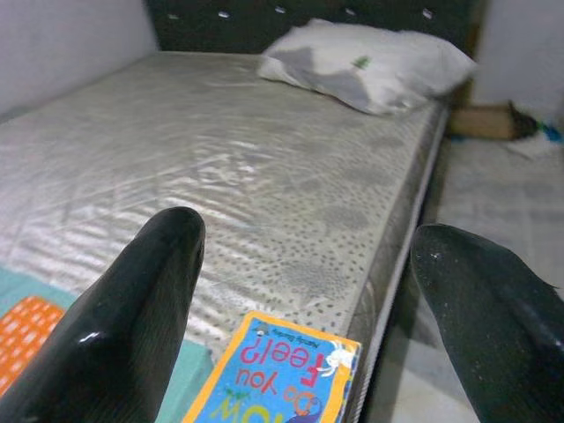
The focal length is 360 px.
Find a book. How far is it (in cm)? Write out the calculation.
Position in the image: (283, 370)
Edges: (216, 365), (344, 403)
Size in pixels = sqrt((344 - 216)^2 + (403 - 365)^2) = 134 px
Physical size ≈ 17.0 cm
Distance = focal length * physical size / size in pixels = 360 * 17.0 / 134 = 45.7 cm
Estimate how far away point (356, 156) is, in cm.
85.0
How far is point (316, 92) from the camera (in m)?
1.193
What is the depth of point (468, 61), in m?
1.056
